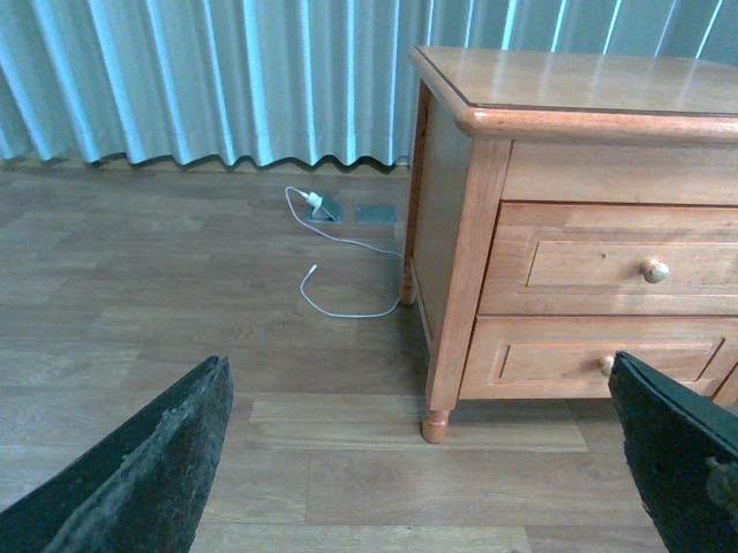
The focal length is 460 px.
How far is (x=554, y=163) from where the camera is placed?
438 millimetres

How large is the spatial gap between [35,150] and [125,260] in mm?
845

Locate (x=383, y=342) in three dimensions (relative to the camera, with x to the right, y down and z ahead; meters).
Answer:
(0.029, 0.118, 0.907)

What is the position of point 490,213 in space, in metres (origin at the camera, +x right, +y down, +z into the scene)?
(0.123, -0.070, 0.466)

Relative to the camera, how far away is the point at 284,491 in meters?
0.644

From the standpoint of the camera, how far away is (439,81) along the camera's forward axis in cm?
50.7

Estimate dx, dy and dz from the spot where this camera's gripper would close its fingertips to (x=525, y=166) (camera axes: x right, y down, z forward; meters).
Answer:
(0.141, -0.133, 0.338)

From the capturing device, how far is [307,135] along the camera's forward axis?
153.4cm

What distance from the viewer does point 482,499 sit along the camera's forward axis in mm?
642

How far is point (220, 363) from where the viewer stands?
96 mm

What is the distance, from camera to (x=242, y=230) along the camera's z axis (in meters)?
1.249

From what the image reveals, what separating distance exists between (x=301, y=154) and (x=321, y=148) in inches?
2.84

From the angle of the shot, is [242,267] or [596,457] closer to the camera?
[596,457]

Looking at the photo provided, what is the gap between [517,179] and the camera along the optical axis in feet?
1.466

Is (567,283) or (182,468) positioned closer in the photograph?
(182,468)

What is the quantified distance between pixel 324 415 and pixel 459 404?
22.8 centimetres

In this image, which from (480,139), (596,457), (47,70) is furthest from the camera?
(47,70)

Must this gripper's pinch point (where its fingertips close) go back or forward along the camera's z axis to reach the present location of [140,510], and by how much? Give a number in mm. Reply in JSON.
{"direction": "back", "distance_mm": 31}

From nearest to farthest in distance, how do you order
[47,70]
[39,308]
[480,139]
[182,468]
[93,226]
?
[182,468] < [480,139] < [39,308] < [93,226] < [47,70]

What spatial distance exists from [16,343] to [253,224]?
2.001 ft

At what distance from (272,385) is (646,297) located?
587 millimetres

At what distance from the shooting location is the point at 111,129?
153.6 cm

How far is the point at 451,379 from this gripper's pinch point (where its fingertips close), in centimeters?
53.2

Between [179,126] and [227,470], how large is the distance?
121.6 centimetres

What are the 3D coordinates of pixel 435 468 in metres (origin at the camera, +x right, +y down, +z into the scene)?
(0.099, 0.275, 0.680)

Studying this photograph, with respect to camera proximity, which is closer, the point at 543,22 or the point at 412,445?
the point at 412,445

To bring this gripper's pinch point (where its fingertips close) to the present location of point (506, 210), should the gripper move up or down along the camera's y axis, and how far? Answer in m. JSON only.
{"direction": "up", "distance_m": 0.095}
